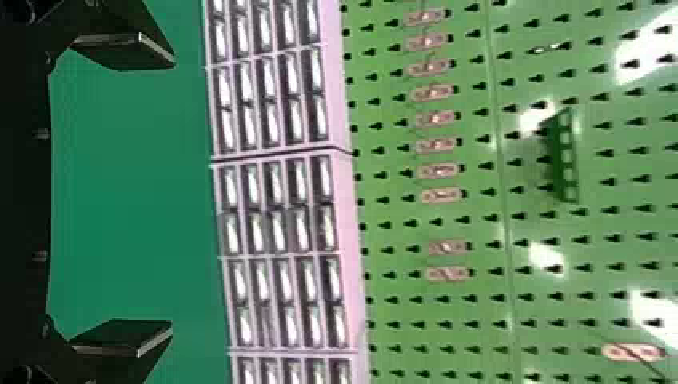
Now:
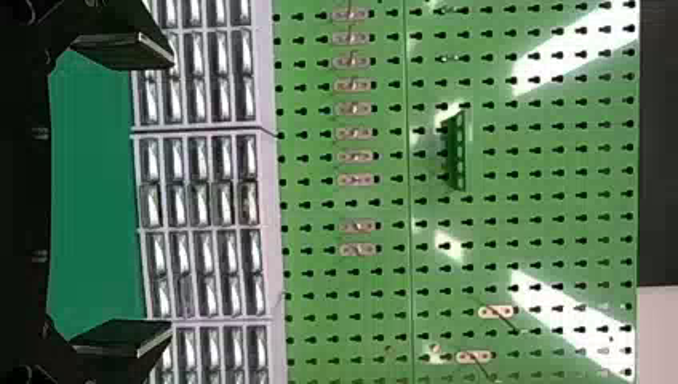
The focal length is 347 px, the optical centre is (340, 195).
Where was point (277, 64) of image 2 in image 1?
[348, 80]
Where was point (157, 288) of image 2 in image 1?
[239, 316]
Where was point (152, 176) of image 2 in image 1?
[231, 204]
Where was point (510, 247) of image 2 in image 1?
[645, 270]
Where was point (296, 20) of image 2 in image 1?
[366, 31]
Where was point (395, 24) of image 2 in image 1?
[476, 20]
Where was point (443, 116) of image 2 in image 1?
[542, 115]
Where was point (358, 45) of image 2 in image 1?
[435, 48]
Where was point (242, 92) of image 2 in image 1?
[313, 111]
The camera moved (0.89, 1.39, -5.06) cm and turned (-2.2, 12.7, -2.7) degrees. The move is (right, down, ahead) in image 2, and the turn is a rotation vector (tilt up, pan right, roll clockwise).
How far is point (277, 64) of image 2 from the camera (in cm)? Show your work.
Match in image 1: (348, 80)
Lens distortion: small
With the camera's turn undone = (348, 80) rotated by (2.2, -12.7, 2.7) degrees = (276, 61)
Shift in y = 61 − 64 = -3 px, too small to triangulate
Estimated depth ≈ 73.8 cm
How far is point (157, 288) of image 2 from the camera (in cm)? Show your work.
Match in image 1: (239, 316)
Lens distortion: small
With the camera's turn undone = (239, 316) rotated by (2.2, -12.7, 2.7) degrees = (144, 305)
Shift in y = 305 − 288 = 17 px
Pixels from centre = 305 − 195 = 110 px
Depth = (focal length × move down − pixels from centre × move ahead) ÷ shift = (347 × 1.39 − 110 × (-5.06)) ÷ 17 = (482.33 − (-556.6)) ÷ 17 = 1038.93 ÷ 17 = 61.1 cm
